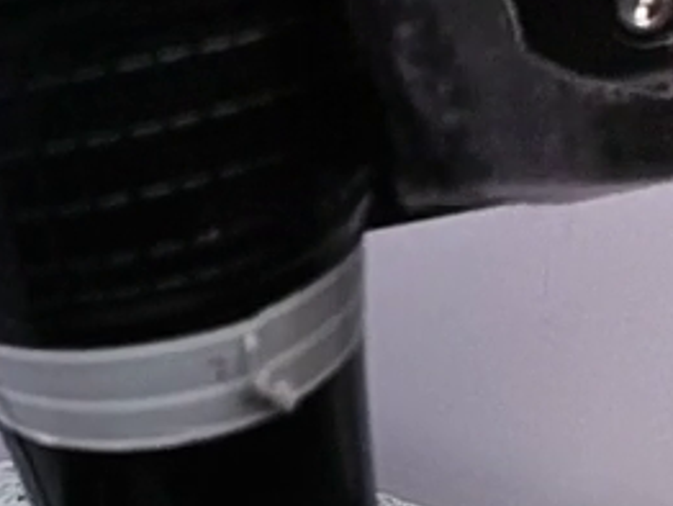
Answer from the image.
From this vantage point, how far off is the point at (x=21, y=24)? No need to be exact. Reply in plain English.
The camera sees the point at (x=21, y=24) at a depth of 2 inches.
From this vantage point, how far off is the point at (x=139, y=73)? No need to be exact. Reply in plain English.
The camera sees the point at (x=139, y=73) at a depth of 2 inches.
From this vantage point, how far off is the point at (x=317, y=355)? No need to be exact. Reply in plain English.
The camera sees the point at (x=317, y=355) at a depth of 3 inches.
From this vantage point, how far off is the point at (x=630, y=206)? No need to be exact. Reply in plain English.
The camera sees the point at (x=630, y=206) at a depth of 24 inches.
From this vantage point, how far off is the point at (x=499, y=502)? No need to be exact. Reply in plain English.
The camera sees the point at (x=499, y=502) at a depth of 28 inches.
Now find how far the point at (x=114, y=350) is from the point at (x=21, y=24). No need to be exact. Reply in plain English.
distance from the point at (x=21, y=24) to the point at (x=114, y=350) is roughly 1 inch
